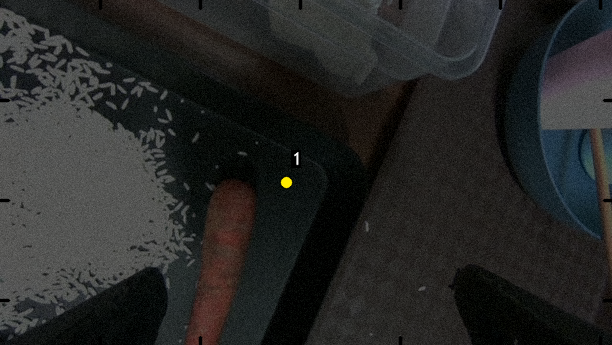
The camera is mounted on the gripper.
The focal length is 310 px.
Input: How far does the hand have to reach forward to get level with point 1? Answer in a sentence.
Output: Point 1 is 11.4 centimetres ahead.
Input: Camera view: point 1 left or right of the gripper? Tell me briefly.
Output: Should be left.
